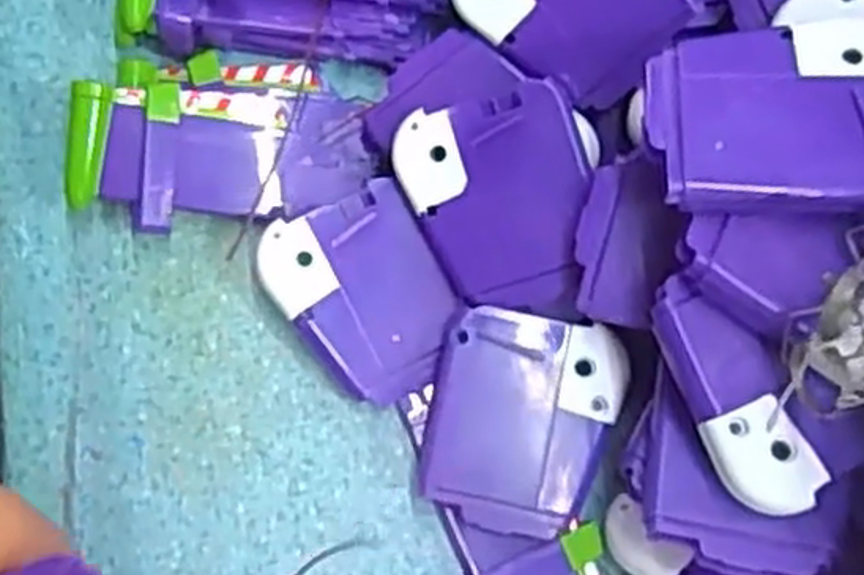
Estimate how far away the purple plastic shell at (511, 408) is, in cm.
31.6
